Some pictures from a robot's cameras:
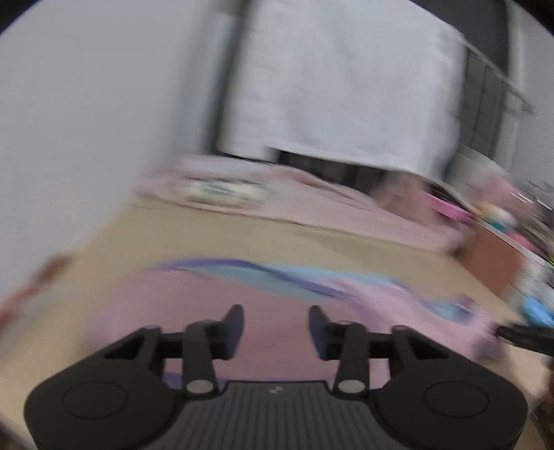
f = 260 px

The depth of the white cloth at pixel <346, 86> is 66.3 cm.
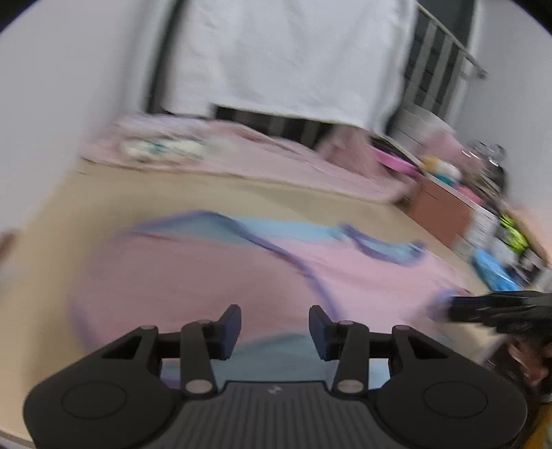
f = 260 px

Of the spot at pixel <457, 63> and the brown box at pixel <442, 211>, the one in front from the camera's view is the brown box at pixel <442, 211>.
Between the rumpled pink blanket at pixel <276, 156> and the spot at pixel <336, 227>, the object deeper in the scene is the rumpled pink blanket at pixel <276, 156>.
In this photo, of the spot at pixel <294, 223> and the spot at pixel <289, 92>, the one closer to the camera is the spot at pixel <294, 223>.
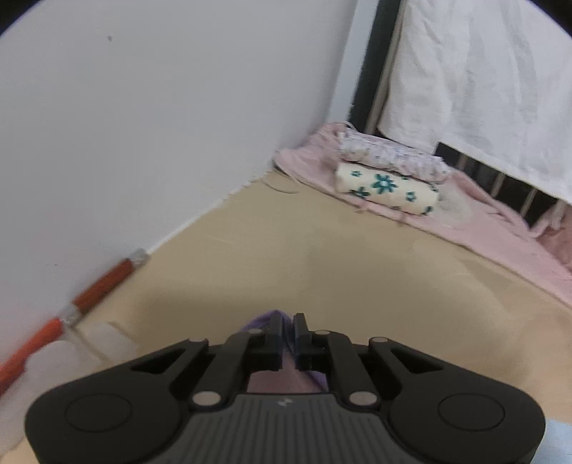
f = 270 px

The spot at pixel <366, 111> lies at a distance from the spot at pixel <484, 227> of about 43.9 cm.
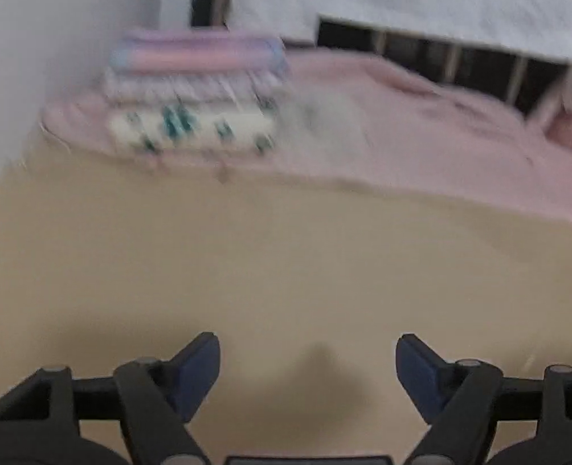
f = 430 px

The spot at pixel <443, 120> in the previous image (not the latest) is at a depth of 47.0 cm.
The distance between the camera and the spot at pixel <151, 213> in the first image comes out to 44.3 cm.
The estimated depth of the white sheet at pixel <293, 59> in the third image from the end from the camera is 69.3 cm.
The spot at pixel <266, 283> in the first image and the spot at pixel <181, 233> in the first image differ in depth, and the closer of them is the spot at pixel <266, 283> in the first image.
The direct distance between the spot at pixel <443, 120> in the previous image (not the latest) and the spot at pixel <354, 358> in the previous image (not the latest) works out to 62.4 cm.
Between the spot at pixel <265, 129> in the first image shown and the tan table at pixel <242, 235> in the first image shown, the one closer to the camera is the tan table at pixel <242, 235> in the first image shown.
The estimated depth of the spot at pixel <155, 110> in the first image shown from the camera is 46.4 cm.
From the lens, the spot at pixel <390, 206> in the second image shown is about 73.3 cm away.
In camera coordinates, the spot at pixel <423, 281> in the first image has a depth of 44.6 cm.
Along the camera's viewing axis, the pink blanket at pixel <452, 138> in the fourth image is 52.0 cm out.
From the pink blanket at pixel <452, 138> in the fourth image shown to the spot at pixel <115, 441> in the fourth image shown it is 51.2 cm.
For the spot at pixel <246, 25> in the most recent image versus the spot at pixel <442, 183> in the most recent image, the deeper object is the spot at pixel <246, 25> in the most recent image.
